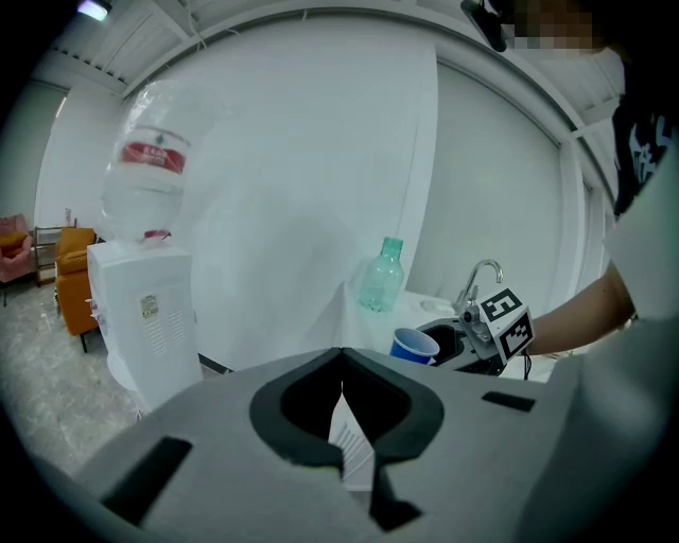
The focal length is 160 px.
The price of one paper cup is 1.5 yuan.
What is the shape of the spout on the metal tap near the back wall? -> A curved arch
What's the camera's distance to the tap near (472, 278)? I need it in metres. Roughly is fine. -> 0.56 m.
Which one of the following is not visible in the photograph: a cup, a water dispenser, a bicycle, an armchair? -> Bicycle
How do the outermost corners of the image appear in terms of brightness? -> Dark, almost black
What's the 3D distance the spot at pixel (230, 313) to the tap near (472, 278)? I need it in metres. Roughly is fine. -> 1.15 m.
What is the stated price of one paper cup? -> 1.5 yuan
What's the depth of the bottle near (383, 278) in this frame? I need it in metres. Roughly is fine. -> 0.49 m.
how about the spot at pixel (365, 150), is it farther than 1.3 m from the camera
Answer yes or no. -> No.
